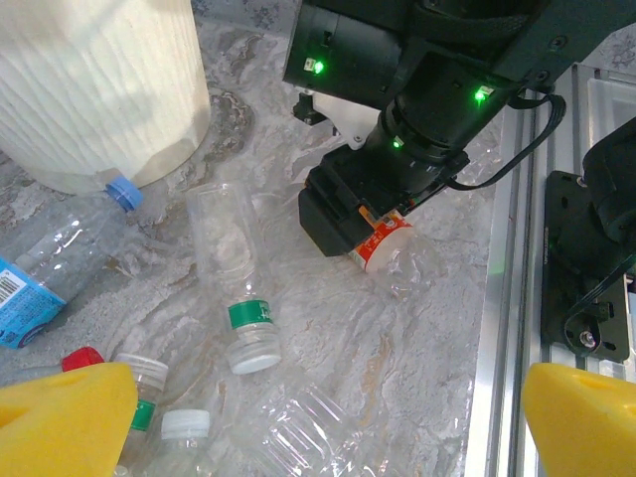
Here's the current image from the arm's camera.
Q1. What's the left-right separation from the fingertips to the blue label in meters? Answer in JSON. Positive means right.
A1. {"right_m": -0.230}

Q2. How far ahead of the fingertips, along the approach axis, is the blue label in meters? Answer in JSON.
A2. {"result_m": 0.174}

